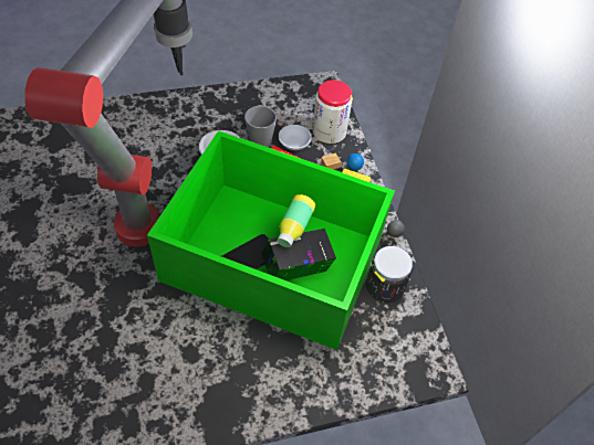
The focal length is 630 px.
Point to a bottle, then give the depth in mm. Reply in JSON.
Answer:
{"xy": [295, 220], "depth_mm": 1258}

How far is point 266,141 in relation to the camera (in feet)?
5.054

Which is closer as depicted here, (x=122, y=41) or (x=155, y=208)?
(x=122, y=41)

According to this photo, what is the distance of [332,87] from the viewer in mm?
1499

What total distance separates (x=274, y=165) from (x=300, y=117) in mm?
322

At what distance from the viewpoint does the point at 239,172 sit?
142.3 cm

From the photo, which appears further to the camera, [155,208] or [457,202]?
[457,202]

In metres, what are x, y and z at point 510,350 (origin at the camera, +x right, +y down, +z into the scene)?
(0.589, 0.354, 1.717)

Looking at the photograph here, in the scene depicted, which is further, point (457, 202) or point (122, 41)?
point (457, 202)

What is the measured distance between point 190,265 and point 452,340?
3.898 feet

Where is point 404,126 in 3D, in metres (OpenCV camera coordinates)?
(0.479, -0.429, 2.784)

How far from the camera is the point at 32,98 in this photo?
2.926ft

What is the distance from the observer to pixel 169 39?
4.591ft

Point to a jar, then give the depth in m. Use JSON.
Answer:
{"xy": [388, 274], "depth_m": 1.246}

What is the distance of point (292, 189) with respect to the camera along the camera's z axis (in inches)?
54.89

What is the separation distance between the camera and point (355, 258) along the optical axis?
1382 millimetres

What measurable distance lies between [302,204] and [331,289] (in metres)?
0.198

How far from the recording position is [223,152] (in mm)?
1389

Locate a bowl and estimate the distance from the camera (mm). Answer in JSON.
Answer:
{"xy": [294, 137], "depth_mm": 1584}

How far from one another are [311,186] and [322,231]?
0.107 metres
